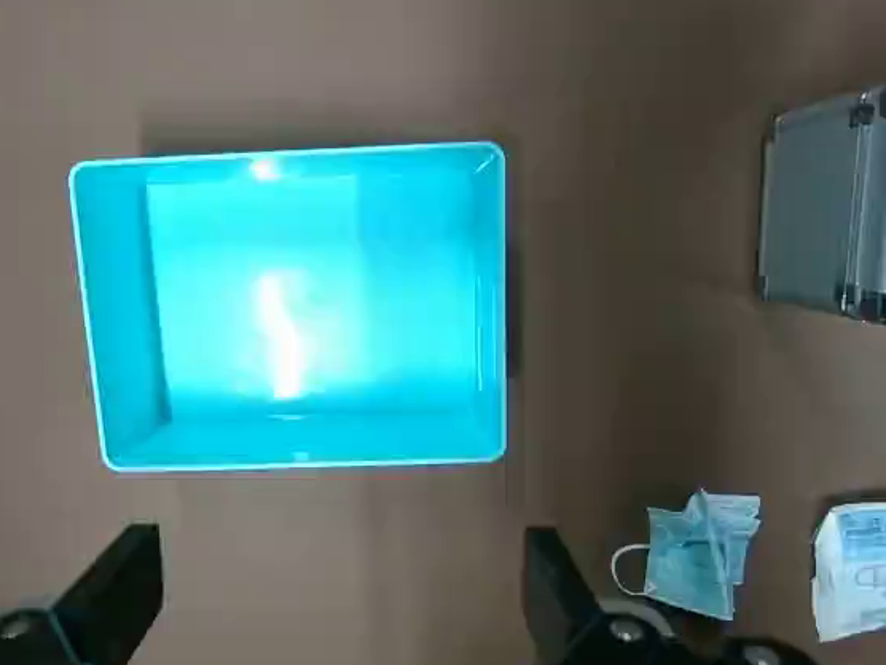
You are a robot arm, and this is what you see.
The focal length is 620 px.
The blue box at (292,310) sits 56.8 cm from the camera.
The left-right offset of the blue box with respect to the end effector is 7.8 cm left.
